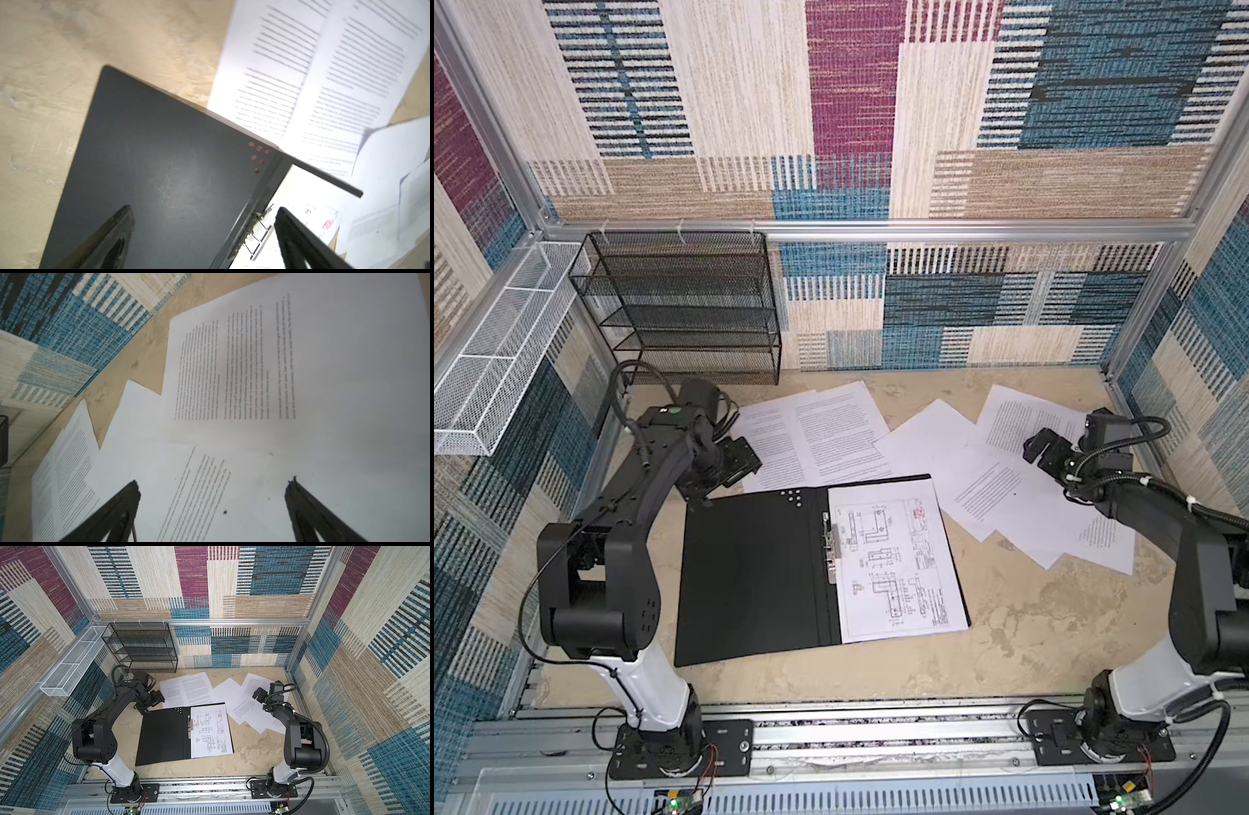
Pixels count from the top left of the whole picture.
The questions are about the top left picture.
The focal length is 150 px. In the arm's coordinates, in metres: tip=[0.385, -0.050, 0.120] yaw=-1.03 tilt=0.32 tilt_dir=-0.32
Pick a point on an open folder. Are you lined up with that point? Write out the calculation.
Open folder: pixel (163, 139)
Going straight down, the gripper lands at: (186, 151)
Error right in the picture: about -0.030 m
Error up in the picture: about 0.017 m
Picture right, in the arm's axes = (cos(yaw), sin(yaw)) = (cos(-1.03), sin(-1.03)) = (0.515, -0.857)
Picture up, in the arm's axes = (-sin(yaw), cos(yaw)) = (0.857, 0.515)
Move = error right * picture right + error up * picture up = -0.030 * (0.515, -0.857) + 0.017 * (0.857, 0.515) = (-0.001, 0.034) m
New position = tip + move = (0.385, -0.050) + (-0.001, 0.034) = (0.384, -0.016) m
Length of the move = sqrt((-0.001)^2 + 0.034^2) = 0.034 m
Lined up (within 0.02 m)? 0.034 >= 0.02, so no
